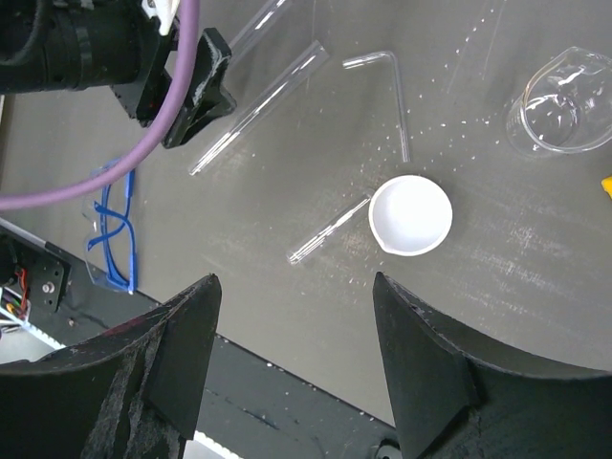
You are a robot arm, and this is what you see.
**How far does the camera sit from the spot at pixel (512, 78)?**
29.1 centimetres

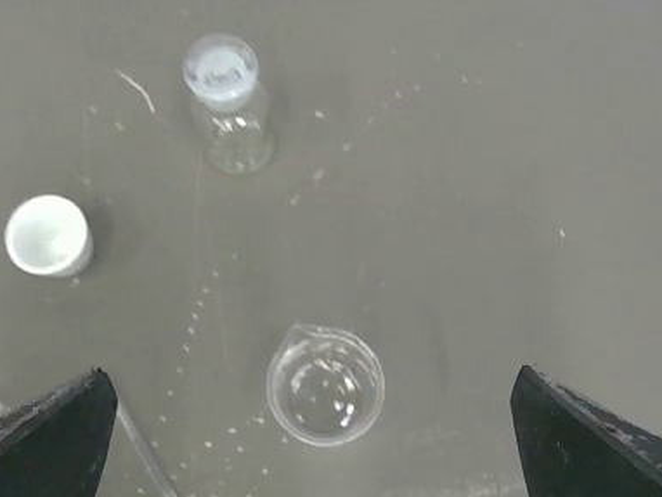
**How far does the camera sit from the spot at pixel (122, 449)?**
38.5 centimetres

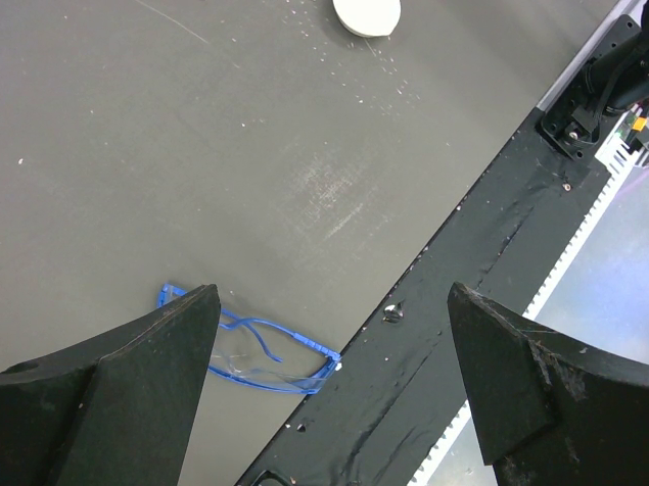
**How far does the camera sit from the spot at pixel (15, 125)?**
30.1 centimetres

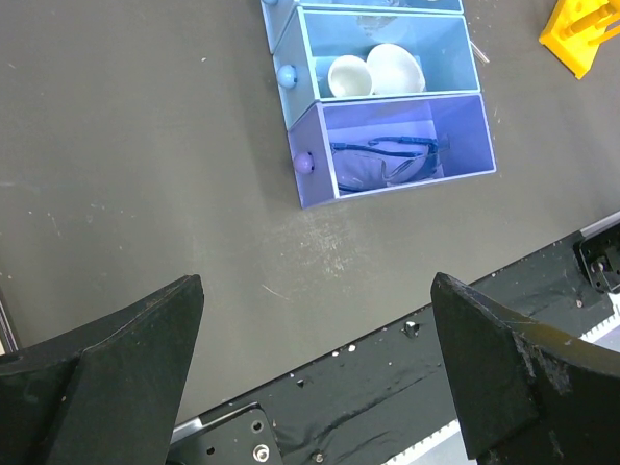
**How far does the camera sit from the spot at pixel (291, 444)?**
34.8 centimetres

